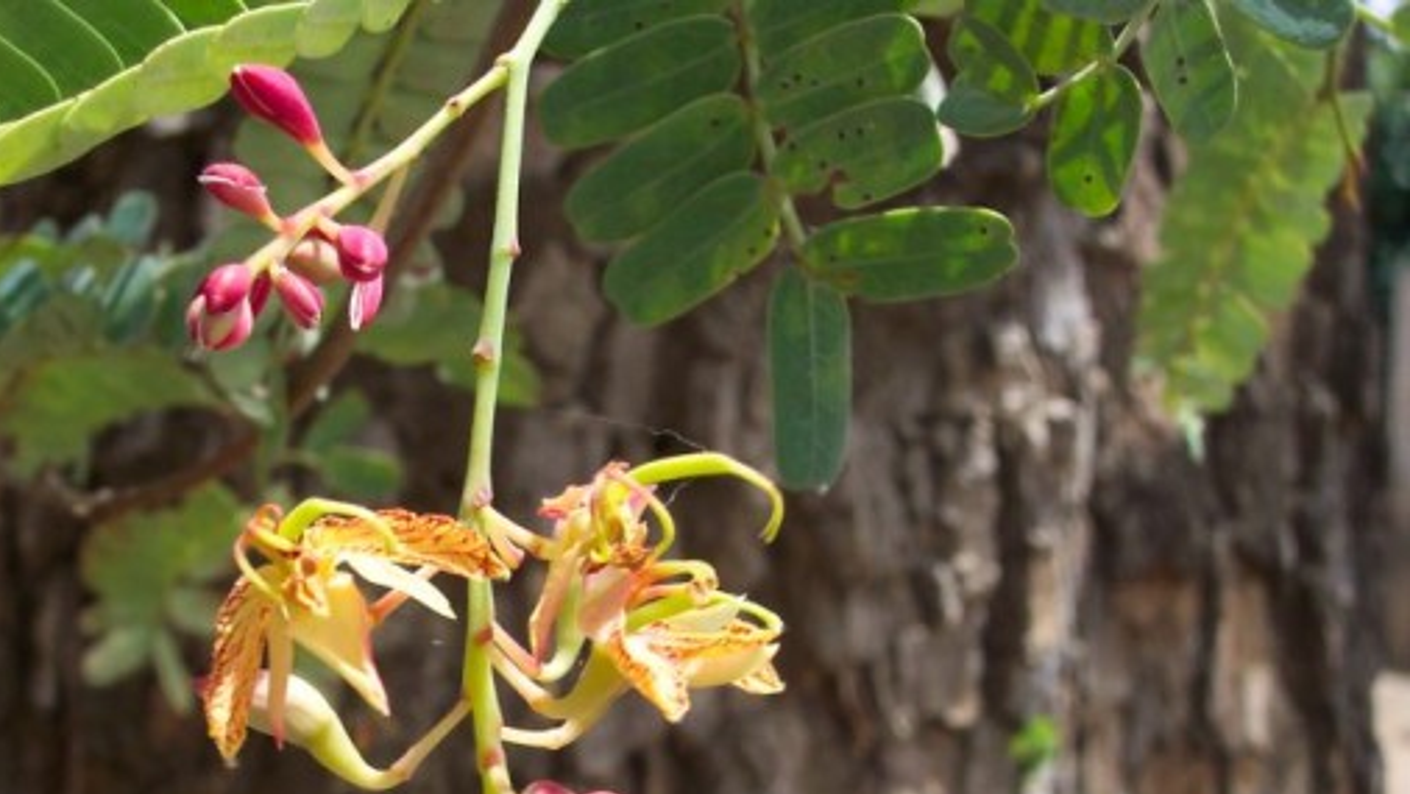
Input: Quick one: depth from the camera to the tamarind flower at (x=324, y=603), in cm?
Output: ~30.6 centimeters
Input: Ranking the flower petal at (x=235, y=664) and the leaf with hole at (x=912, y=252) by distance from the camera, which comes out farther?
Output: The leaf with hole
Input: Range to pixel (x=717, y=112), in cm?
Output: ~38.2 centimeters
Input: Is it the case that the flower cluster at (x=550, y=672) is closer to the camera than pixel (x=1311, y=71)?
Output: Yes
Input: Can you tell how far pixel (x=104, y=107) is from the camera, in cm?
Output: ~33.2 centimeters
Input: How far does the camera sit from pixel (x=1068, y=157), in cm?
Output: ~36.0 centimeters
